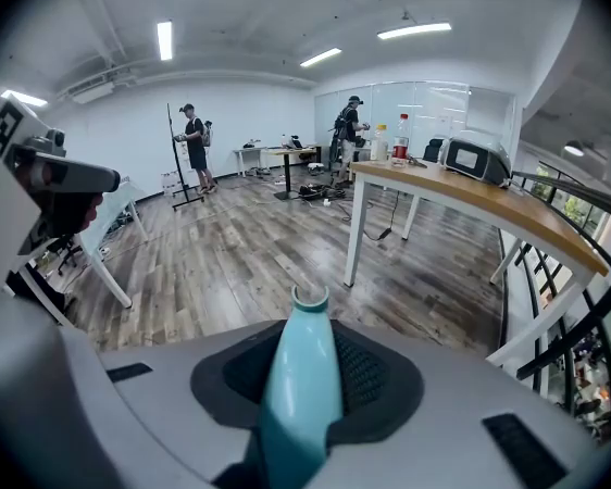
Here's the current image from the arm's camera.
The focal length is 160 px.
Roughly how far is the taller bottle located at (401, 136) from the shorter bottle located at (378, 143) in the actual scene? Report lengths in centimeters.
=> 10.9 centimeters
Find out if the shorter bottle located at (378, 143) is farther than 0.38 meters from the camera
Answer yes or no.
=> yes
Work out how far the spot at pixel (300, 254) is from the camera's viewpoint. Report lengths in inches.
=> 54.2 inches
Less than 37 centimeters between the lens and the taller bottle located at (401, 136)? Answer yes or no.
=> no
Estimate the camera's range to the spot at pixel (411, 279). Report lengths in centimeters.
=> 108.0 centimeters
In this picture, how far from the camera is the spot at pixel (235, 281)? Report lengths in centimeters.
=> 113.4 centimeters
